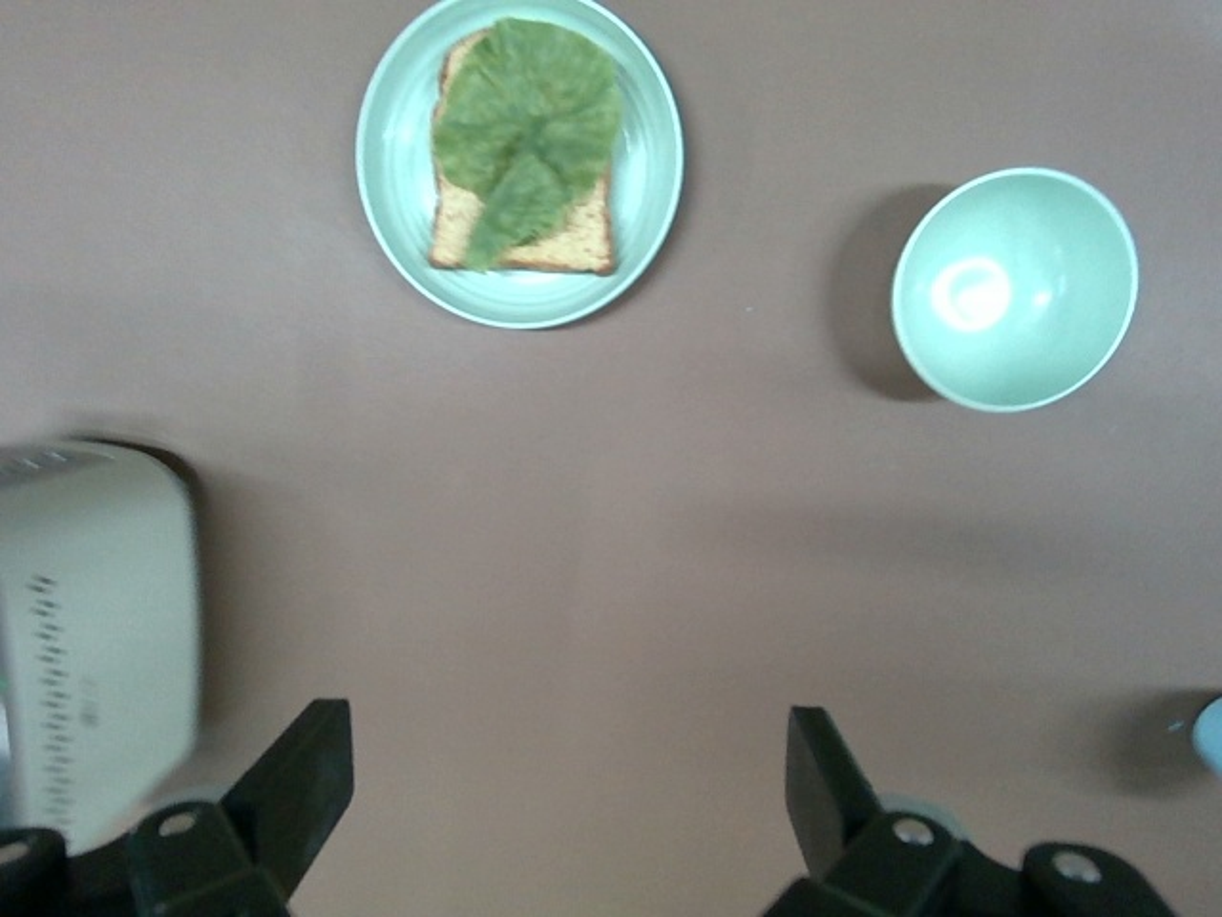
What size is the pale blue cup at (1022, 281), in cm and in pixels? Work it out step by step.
True span ≈ 13.9 cm
Edges: (924, 380), (1105, 199)
Span in pixels = √((1105 - 924)² + (380 - 199)²) = 256 px
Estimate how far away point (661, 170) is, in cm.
45.1
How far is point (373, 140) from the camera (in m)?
0.452
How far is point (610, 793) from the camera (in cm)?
55.2
